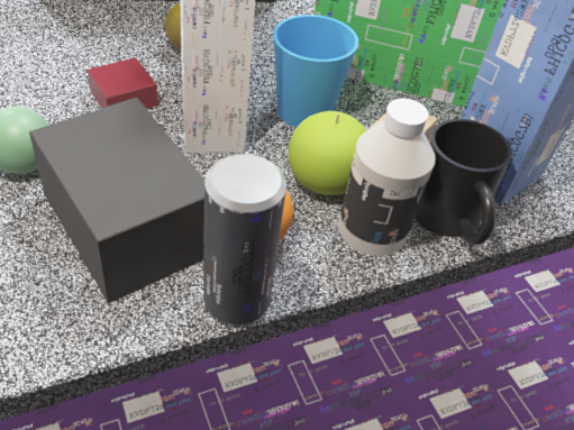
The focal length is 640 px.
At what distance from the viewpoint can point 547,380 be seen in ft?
4.802

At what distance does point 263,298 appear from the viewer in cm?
47.4

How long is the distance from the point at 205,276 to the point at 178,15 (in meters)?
0.352

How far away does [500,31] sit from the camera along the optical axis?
0.527 m

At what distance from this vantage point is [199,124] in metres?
0.591

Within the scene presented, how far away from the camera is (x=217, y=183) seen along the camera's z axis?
15.85 inches

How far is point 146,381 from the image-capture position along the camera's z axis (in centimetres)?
135.4

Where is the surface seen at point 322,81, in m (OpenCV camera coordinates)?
(0.034, -0.127, 0.606)

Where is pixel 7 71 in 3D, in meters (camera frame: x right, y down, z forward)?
(-0.304, -0.156, 0.676)

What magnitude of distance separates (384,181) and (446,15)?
24.8 cm

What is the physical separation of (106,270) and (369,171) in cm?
21.0

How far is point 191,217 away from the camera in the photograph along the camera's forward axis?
0.480 meters

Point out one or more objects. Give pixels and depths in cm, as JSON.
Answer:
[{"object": "bottle", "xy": [386, 181], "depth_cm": 48.9}, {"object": "ball", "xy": [11, 138], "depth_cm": 53.2}]

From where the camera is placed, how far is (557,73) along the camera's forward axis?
1.660 ft
